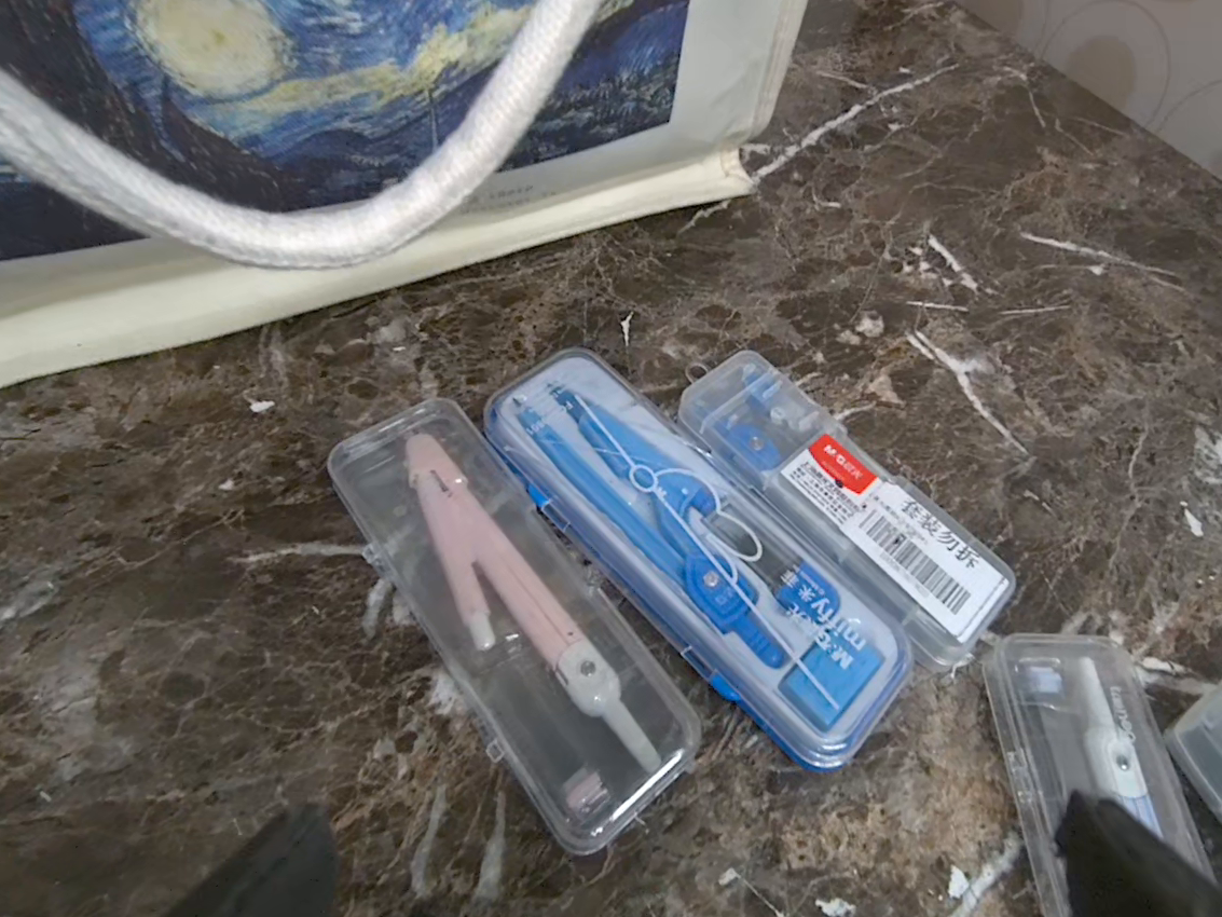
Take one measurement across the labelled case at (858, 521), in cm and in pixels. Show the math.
Real span ~ 12.4 cm
Edges: (695, 382), (984, 629)
Span in pixels = sqrt((984 - 695)**2 + (629 - 382)**2) = 380 px
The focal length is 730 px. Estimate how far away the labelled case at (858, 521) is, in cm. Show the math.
Distance from the camera = focal length * real span / span in pixels = 730 * 12.4 / 380 = 23.8 cm
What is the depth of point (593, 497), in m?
0.233
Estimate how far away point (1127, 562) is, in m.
0.270
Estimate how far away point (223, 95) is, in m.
0.186
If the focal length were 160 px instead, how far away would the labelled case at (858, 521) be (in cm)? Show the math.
Distance from the camera = focal length * real span / span in pixels = 160 * 12.4 / 380 = 5.2 cm
